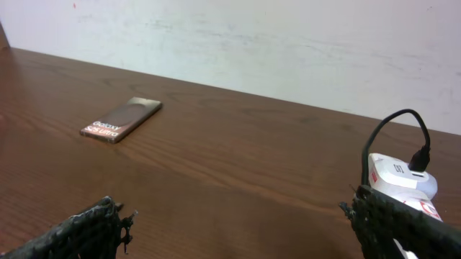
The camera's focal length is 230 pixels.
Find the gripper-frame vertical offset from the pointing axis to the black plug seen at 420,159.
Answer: down 86mm
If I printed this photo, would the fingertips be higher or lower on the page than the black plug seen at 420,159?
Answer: lower
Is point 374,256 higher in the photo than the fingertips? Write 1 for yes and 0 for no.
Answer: 0
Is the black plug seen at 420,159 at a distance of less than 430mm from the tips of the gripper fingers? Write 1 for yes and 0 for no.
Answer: 1
